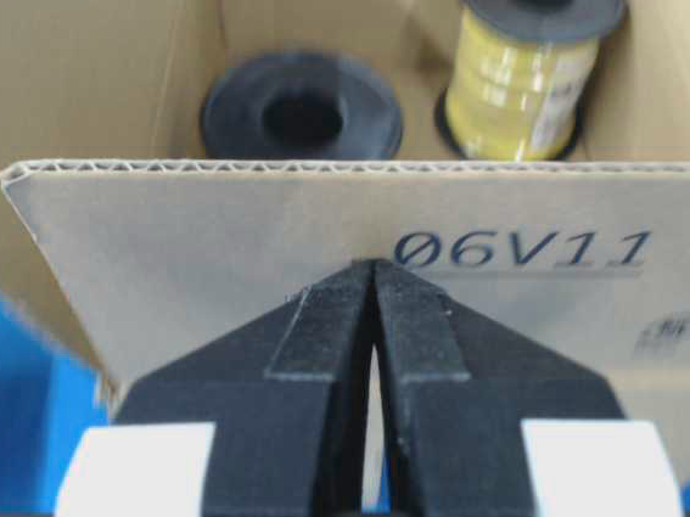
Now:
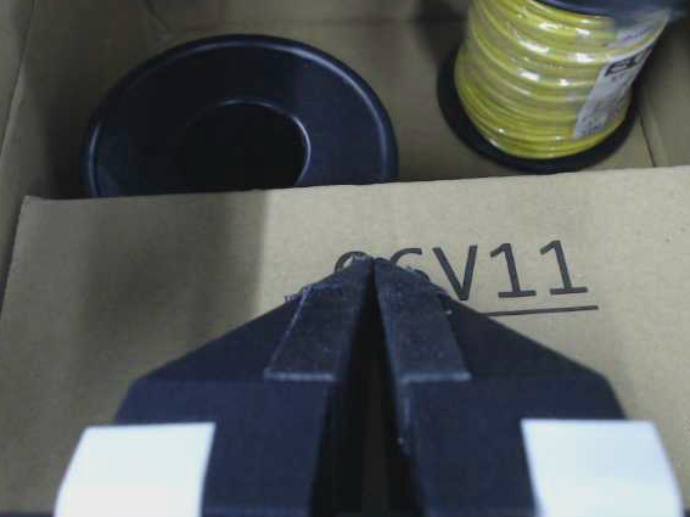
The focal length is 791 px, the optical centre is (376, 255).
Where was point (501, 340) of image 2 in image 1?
on the gripper
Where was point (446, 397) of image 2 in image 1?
on the gripper
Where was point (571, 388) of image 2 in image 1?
on the gripper
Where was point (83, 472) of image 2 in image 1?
on the gripper
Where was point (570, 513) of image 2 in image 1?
on the gripper
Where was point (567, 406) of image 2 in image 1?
on the gripper
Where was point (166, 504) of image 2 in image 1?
on the gripper
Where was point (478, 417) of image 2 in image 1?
on the gripper
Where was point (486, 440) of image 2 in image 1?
on the gripper
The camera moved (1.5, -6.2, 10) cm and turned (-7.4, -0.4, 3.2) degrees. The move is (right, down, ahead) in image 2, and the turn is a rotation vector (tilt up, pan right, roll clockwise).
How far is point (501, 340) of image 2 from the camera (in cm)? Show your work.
In image 1: it moves with the camera, so can't triangulate
Depth ≈ 10.2 cm
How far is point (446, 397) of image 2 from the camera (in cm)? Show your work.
In image 1: it moves with the camera, so can't triangulate
Depth ≈ 8.3 cm
